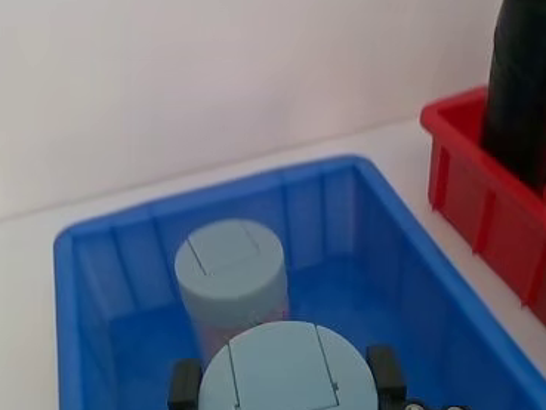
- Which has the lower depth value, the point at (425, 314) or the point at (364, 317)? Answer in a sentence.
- The point at (425, 314) is the nearer one.
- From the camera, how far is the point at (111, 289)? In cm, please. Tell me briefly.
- 31.9 centimeters from the camera.
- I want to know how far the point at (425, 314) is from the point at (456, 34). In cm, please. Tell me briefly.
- ~26.8 centimeters
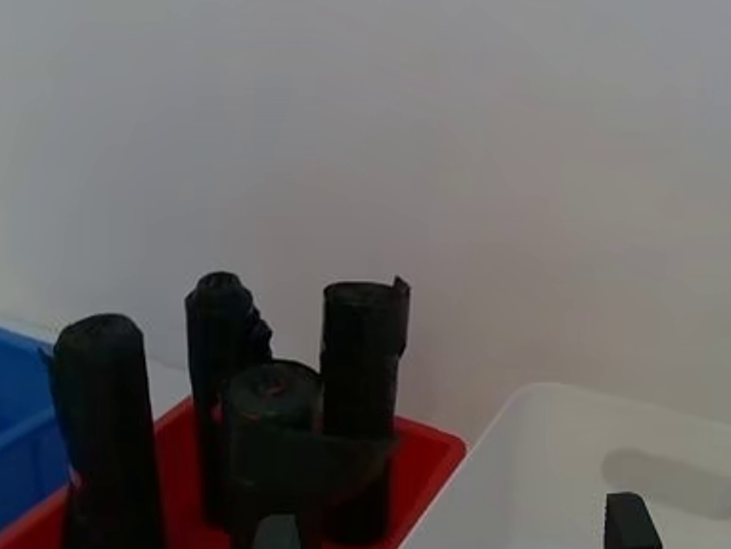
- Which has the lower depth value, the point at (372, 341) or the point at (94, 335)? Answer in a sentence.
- The point at (94, 335) is the nearer one.
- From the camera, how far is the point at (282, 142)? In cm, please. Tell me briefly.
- 54.9 centimeters from the camera.
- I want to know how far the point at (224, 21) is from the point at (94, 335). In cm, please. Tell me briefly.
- ~27.4 centimeters
